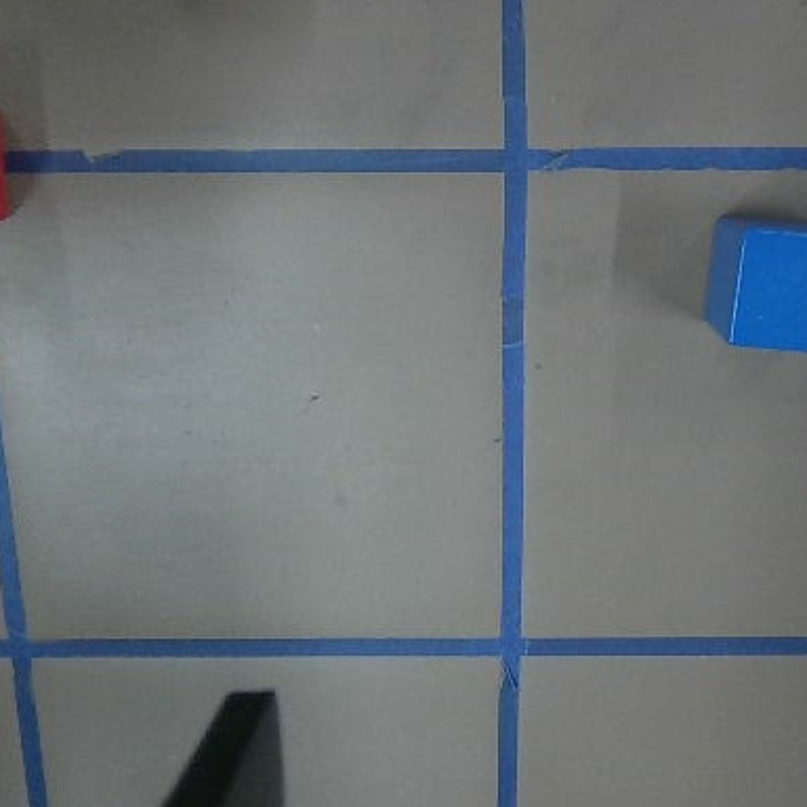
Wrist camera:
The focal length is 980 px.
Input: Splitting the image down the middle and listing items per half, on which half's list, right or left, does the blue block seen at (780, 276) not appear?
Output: left
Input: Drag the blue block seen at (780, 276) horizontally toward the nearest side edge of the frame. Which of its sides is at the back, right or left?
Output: left
